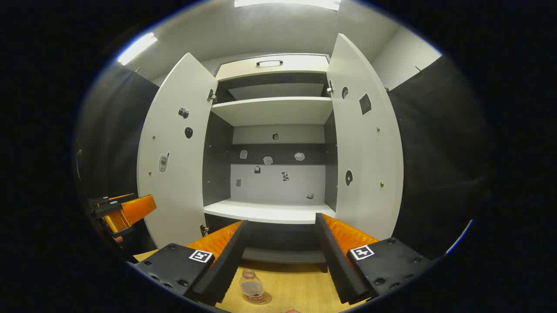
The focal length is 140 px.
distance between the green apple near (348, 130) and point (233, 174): no green apple visible
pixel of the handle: (270, 61)
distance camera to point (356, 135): 11.9 inches
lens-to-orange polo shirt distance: can't see any orange polo shirt
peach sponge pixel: not in the image
